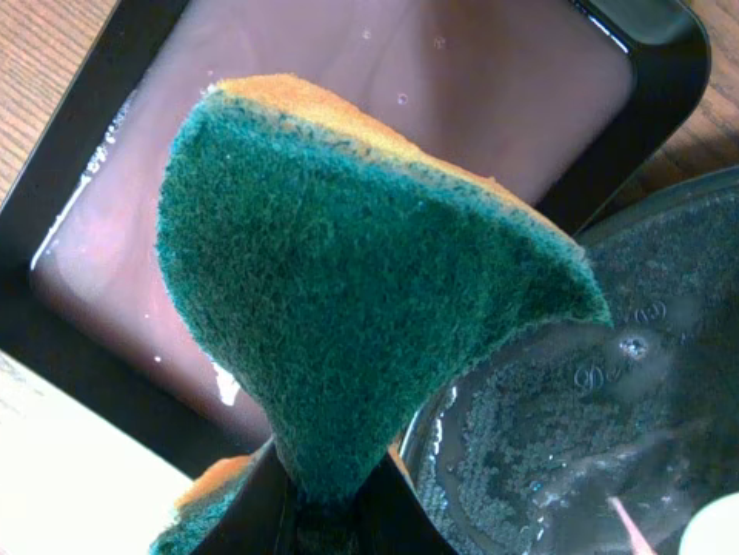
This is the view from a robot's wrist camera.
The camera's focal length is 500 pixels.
In this photo, of the green sponge seen at (x=353, y=293) and the small rectangular tray seen at (x=70, y=154), the more distant one is the small rectangular tray.
Seen from the camera, the round black tray seen at (x=707, y=355) lies further off than the spot at pixel (x=327, y=239) by about 19 centimetres.
Measured from the camera, the spot at pixel (x=464, y=480) is 27 centimetres away.
Taking depth into account, the round black tray seen at (x=707, y=355) and the small rectangular tray seen at (x=70, y=154) are 31 centimetres apart.
The spot at pixel (x=131, y=359) lies at roughly 25 centimetres from the camera.
From the lens, the spot at pixel (x=313, y=261) is about 7 centimetres away.
